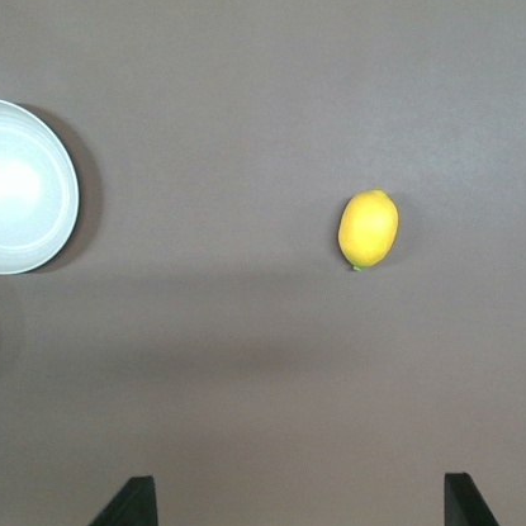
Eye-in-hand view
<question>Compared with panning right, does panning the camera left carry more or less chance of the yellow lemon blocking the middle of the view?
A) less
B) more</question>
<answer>A</answer>
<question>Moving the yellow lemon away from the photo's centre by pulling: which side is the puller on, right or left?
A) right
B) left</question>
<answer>A</answer>
